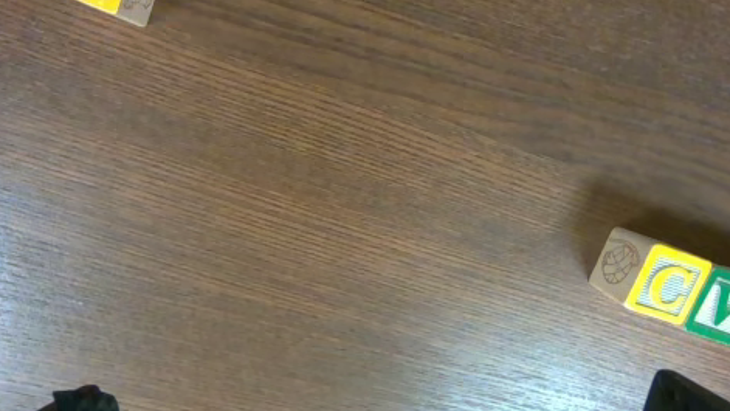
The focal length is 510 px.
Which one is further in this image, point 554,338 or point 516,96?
point 554,338

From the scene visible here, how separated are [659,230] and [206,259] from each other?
20.9 centimetres

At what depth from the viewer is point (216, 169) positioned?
0.214 metres

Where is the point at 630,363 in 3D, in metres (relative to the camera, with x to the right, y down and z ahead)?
(0.133, 0.080, 0.248)

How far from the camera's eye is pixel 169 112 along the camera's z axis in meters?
0.210

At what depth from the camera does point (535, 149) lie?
22.3 centimetres

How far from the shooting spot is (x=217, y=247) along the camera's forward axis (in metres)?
0.220

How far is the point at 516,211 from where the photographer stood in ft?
0.746

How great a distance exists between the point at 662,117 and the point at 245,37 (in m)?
0.186

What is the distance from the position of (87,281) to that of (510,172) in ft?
0.631

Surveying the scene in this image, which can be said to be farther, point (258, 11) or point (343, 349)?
point (343, 349)

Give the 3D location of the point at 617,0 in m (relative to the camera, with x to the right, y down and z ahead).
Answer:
(0.109, -0.088, 0.220)

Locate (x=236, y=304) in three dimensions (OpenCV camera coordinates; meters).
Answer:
(-0.058, 0.045, 0.225)

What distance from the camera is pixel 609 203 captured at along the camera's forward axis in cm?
23.0

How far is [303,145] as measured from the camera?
0.215 m

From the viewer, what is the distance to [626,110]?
22.4 centimetres

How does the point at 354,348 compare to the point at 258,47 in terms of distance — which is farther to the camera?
the point at 354,348

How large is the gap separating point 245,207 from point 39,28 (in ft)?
0.346

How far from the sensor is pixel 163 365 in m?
0.228

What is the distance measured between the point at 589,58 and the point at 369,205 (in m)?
0.114

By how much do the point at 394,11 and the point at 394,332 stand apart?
14.1 centimetres
